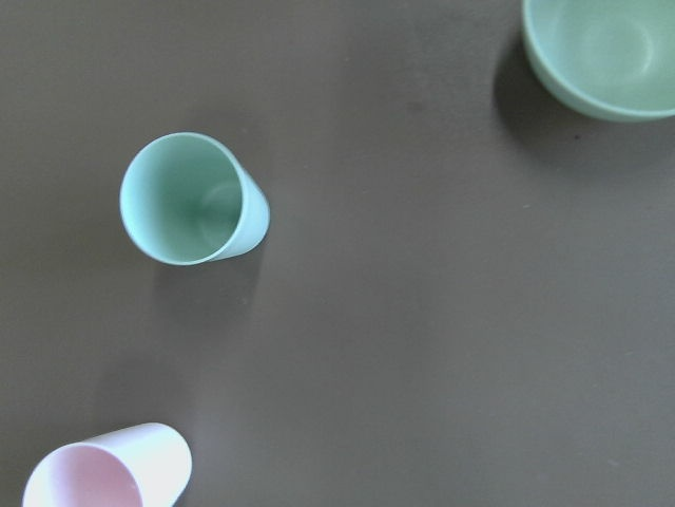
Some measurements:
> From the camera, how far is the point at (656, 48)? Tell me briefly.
Roughly 12.5 inches.
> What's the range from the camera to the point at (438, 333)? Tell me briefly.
The camera is 13.2 inches from the point at (438, 333).
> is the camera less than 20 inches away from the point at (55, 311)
yes
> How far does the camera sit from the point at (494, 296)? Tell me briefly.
13.0 inches.
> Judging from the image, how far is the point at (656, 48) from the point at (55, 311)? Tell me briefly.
Around 18.3 inches, point to point.
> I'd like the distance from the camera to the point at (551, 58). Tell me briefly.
12.7 inches, roughly.
